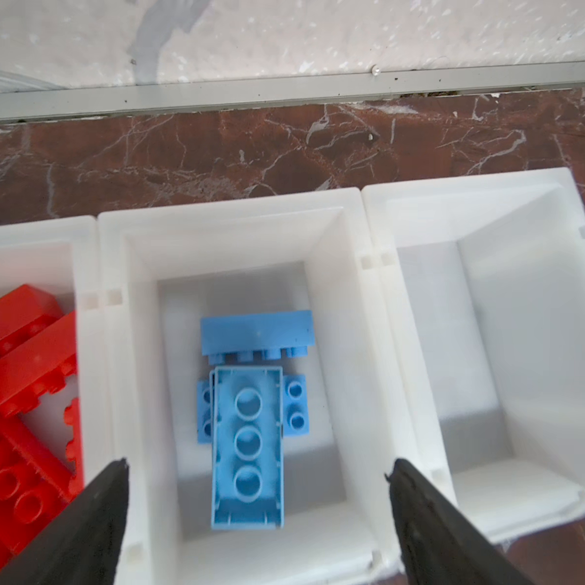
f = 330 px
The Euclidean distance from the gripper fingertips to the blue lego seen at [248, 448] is 64 millimeters.
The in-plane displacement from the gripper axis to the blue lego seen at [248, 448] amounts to 4 millimeters left and 43 millimeters down.
